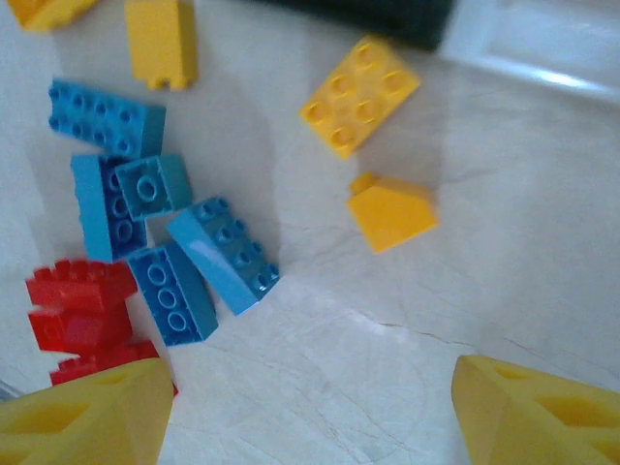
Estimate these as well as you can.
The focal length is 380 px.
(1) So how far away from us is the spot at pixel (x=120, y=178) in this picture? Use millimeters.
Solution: 216
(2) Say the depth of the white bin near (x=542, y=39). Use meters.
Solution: 0.13
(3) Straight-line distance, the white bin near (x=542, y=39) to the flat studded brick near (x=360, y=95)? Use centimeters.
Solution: 7
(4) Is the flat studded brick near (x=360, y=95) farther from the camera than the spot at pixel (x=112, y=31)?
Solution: No
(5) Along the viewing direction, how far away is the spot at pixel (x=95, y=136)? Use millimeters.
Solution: 214
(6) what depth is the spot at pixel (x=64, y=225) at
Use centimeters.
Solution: 27
